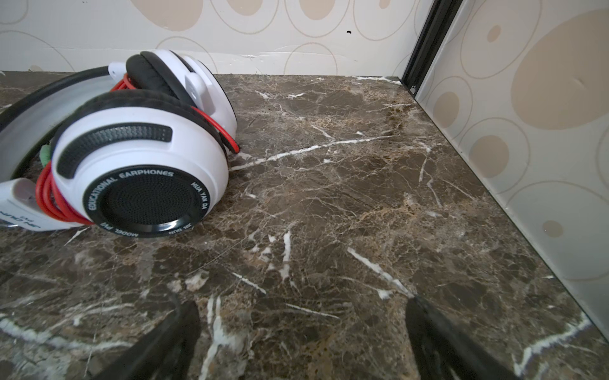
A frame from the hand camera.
Say which is nearer to the lens: the surface at (543, 221) or the surface at (256, 351). Use a full sentence.

Between the surface at (543, 221) and the surface at (256, 351), the lens is nearest to the surface at (256, 351).

The surface at (372, 123) — depth? Use a full sentence.

By my estimate, the surface at (372, 123) is 30.0 centimetres from the camera.

Tell me how far into the scene the surface at (358, 46) sits, measured from the camera. Use a full sentence.

The surface at (358, 46) sits 38.8 centimetres from the camera.

Please report the distance between the lens and the surface at (145, 64). Use a full sentence.

Seen from the camera, the surface at (145, 64) lies at a depth of 15.8 centimetres.

Which sits closer to the camera, the surface at (372, 172) or the surface at (473, 250), in this frame? Use a full sentence.

Measured from the camera, the closer of the surface at (372, 172) and the surface at (473, 250) is the surface at (473, 250).

